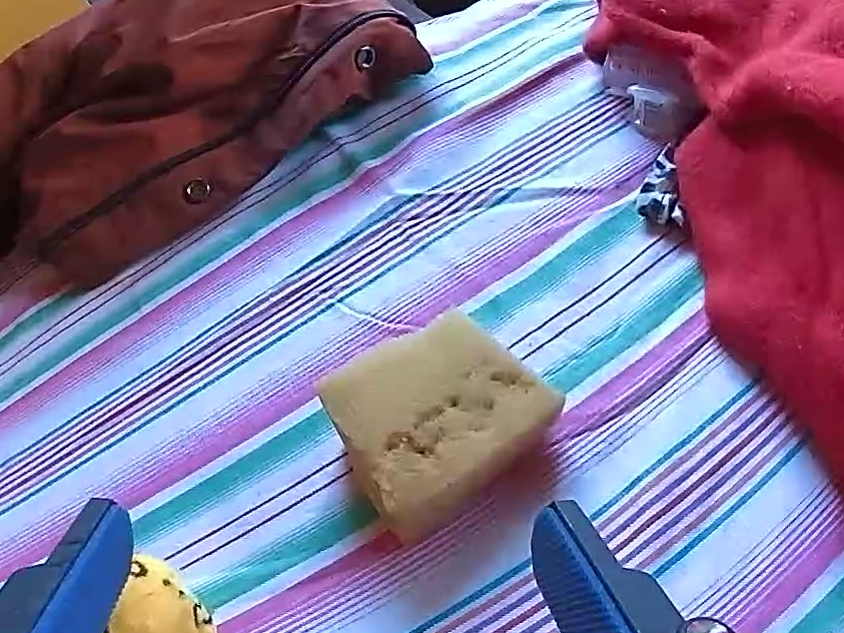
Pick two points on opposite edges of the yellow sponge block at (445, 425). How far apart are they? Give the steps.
Actual size ≈ 6.2 cm
Edges: (375, 346), (491, 478)
Size in the image = √((491 - 375)² + (478 - 346)²) = 176 px
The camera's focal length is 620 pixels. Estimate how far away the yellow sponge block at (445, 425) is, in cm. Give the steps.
Distance = focal length × actual size / size in the image = 620 × 6.2 / 176 = 21.8 cm
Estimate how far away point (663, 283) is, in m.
0.233
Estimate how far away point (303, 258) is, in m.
0.312
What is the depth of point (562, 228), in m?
0.268
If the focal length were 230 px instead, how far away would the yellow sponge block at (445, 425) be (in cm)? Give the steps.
Distance = focal length × actual size / size in the image = 230 × 6.2 / 176 = 8.1 cm
